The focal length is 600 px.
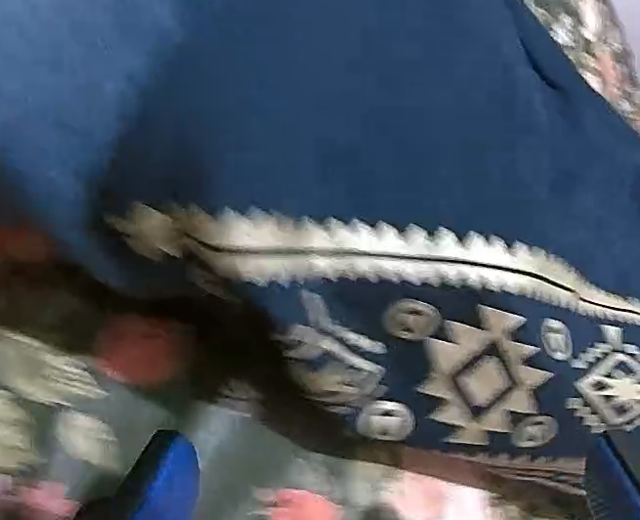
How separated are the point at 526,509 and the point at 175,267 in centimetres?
15.5

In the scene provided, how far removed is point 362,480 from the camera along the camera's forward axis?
0.167 meters

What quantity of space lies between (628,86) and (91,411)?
568 millimetres

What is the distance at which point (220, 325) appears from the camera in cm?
17.2

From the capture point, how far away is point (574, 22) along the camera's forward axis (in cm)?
42.7

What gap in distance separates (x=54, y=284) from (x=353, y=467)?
0.102m

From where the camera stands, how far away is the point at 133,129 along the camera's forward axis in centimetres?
12.3

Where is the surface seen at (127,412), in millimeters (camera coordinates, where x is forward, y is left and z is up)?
(156, 54, -41)

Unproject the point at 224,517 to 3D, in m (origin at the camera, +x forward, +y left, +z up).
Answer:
(0.144, 0.026, -0.066)

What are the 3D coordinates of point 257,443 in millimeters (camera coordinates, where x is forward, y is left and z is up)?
(158, 18, -50)

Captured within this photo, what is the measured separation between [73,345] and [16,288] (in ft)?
0.077

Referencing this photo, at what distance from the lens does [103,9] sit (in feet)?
0.389

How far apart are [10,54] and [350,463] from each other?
0.138 metres

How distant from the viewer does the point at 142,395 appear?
6.24 inches

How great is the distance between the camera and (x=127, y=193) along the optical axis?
0.408ft

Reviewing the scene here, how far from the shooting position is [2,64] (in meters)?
0.101

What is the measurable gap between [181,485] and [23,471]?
0.063 meters

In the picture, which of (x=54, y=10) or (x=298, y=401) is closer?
(x=54, y=10)

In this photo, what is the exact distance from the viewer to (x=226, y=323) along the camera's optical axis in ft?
0.569
